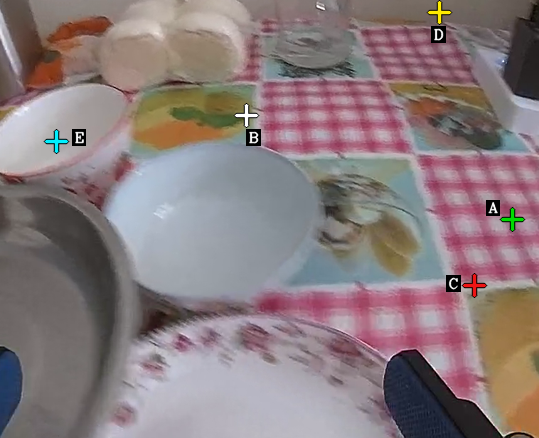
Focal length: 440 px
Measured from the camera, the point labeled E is 0.323 m away.
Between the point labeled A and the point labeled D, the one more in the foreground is the point labeled A.
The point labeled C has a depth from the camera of 0.250 m.
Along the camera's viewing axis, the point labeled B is 0.374 m out.
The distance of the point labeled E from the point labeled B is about 0.163 m.
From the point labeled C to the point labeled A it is 0.074 m.
